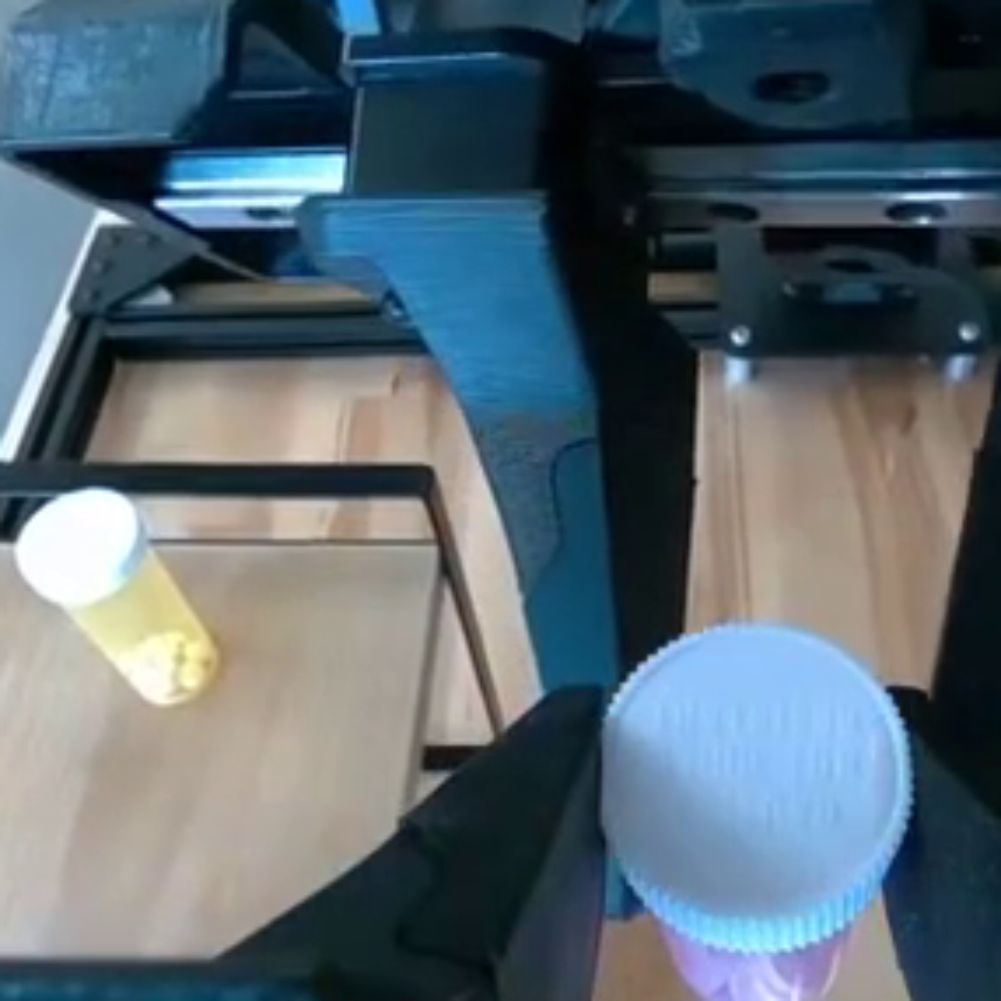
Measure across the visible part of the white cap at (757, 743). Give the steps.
Physical size ≈ 2.6 cm
Edge pixels: (757, 628), (757, 950)
Apparent size = 950 − 628 = 322 px
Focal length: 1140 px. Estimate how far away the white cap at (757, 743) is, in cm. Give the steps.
Depth = focal length × physical size / apparent size = 1140 × 2.6 / 322 = 9.2 cm
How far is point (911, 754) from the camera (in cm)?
9.2
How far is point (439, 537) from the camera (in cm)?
31.1
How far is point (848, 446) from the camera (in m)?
0.517
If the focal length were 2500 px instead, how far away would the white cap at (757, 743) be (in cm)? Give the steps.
Depth = focal length × physical size / apparent size = 2500 × 2.6 / 322 = 20.2 cm
